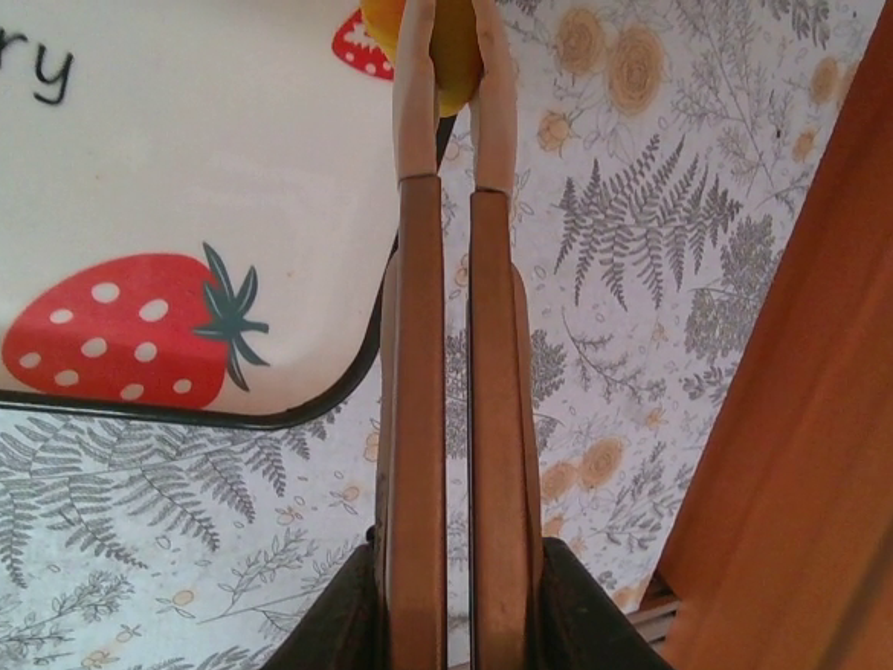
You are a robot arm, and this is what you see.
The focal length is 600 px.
Q: do i go right to grab the tray at [151, 168]? Return JSON.
A: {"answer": false}
Q: If we only count the gripper's forward direction, how far is the tray at [151, 168] from the fingertips? I need it in centimeters. Return JSON.
A: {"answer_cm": 13.4}
Q: What vertical offset, in the gripper frame, lies between the tray at [151, 168] and the gripper's approach axis? I need it in centimeters. Return JSON. Use signs: + is down.
A: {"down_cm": -4.4}
